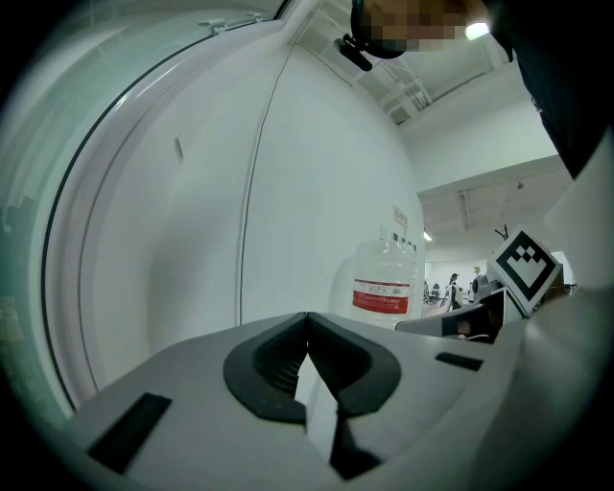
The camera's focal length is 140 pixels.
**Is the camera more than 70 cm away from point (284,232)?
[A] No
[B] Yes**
[A]

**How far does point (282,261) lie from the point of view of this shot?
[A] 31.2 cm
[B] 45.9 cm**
[B]

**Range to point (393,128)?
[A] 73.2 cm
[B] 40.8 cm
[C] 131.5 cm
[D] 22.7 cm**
[C]

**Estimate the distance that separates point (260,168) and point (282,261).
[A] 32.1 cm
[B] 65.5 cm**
[A]

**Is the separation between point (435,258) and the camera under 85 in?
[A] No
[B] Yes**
[A]

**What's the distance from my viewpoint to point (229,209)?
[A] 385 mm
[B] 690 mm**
[A]

